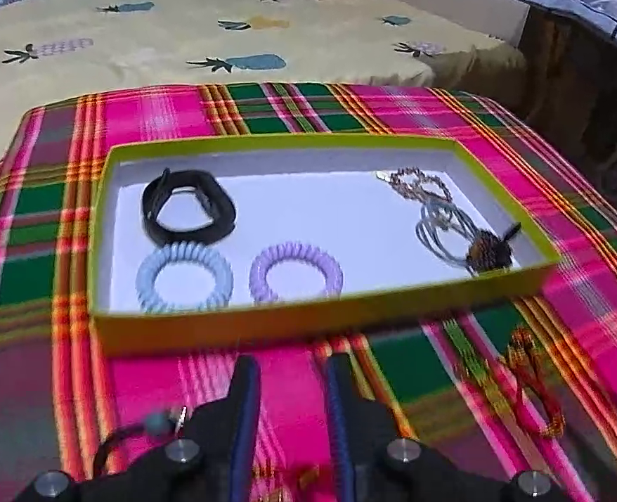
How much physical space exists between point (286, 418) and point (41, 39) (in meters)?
0.989

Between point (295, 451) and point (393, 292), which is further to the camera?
point (393, 292)

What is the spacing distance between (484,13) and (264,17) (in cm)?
75.7

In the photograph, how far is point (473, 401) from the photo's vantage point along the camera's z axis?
0.206m

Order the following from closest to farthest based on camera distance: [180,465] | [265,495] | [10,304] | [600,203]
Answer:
[180,465], [265,495], [10,304], [600,203]

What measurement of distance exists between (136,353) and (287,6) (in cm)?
121.6

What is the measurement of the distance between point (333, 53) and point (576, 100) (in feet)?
2.744

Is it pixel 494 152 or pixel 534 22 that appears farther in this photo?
pixel 534 22

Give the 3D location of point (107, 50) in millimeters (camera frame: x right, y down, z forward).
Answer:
(-389, -393, 714)

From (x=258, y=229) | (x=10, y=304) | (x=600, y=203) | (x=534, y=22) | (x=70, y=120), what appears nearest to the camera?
(x=10, y=304)

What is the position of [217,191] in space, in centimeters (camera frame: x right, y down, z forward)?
(-5.7, -3.8, 26.7)

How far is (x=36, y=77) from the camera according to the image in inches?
23.40

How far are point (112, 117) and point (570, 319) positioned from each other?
1.367ft

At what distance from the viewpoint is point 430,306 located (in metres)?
0.233

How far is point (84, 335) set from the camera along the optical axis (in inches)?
7.73

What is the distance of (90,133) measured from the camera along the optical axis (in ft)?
1.103

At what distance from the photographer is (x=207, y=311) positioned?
0.600 feet

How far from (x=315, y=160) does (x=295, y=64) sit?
0.483m

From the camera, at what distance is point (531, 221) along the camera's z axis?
0.279 meters

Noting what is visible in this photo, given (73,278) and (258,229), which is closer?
(73,278)

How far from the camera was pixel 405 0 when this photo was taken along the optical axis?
1384mm

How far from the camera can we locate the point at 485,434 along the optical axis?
0.193 meters

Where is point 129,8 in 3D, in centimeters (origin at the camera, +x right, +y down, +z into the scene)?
(-48.1, -66.5, 97.5)
